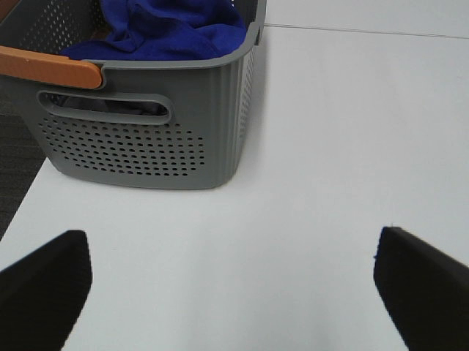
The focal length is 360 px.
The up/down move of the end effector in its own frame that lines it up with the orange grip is 3.6 cm up.
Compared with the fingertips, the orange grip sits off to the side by 14.4 cm to the left.
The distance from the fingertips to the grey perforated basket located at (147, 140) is 25.8 cm.
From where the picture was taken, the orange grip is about 28.9 cm away.
